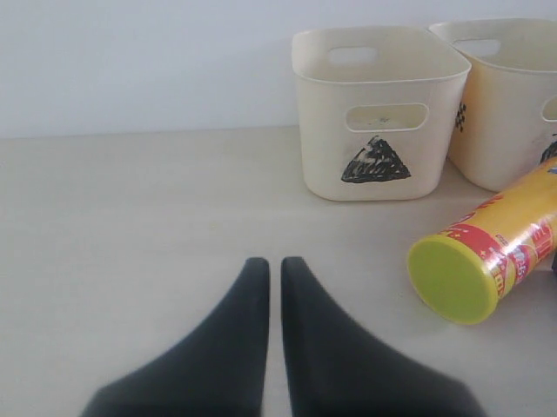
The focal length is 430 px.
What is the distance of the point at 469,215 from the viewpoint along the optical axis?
34.2 centimetres

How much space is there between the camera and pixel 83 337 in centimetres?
33.7

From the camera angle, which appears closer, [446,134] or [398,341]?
[398,341]

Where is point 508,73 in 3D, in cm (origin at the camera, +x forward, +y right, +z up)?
(39.8, 21.4, 10.7)

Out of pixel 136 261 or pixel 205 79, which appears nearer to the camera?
pixel 136 261

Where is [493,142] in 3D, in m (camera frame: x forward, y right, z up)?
(0.443, 0.223, 0.048)

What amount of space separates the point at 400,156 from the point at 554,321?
0.631 feet

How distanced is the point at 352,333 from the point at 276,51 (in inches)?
22.50

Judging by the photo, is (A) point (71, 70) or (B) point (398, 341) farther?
(A) point (71, 70)

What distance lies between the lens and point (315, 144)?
0.443 meters

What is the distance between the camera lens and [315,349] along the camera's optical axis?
6.9 cm

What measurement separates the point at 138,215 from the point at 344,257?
0.750 ft

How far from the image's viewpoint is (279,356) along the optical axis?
0.345ft

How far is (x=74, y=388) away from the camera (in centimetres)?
30.1

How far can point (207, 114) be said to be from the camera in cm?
65.6

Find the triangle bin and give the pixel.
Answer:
[373, 113]

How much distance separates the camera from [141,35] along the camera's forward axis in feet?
1.932
